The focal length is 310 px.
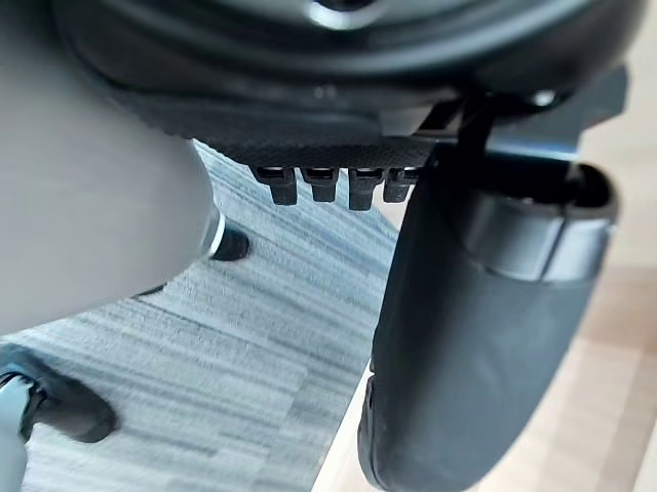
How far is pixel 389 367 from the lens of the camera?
66 mm

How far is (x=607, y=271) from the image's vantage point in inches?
14.32

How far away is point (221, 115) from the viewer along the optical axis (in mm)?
55

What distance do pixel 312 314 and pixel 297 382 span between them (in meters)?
0.133

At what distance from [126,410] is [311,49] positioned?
23.95 inches

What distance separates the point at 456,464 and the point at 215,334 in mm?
528

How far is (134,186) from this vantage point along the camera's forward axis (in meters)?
0.114

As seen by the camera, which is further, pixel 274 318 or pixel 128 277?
pixel 274 318

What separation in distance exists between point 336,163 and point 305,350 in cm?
55.2

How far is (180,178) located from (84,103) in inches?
2.28

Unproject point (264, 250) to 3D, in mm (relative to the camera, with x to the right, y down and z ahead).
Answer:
(-141, -18, 554)

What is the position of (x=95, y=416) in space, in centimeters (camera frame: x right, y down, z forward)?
(-35.7, 22.7, 44.2)

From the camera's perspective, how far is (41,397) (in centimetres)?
39.6

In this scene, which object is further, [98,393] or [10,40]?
[98,393]

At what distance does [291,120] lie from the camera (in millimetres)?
55

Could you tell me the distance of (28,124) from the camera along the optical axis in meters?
0.072

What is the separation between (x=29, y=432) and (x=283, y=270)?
0.390 meters

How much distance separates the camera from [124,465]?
1.575ft

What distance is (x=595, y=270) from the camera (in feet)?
0.160

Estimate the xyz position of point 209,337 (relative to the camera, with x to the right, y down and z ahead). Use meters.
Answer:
(-0.226, 0.131, 0.523)

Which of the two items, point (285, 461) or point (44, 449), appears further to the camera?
point (285, 461)

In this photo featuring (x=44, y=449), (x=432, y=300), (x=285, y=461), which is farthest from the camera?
(x=285, y=461)

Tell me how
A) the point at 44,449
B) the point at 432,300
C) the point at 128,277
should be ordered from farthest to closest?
the point at 44,449 > the point at 128,277 > the point at 432,300
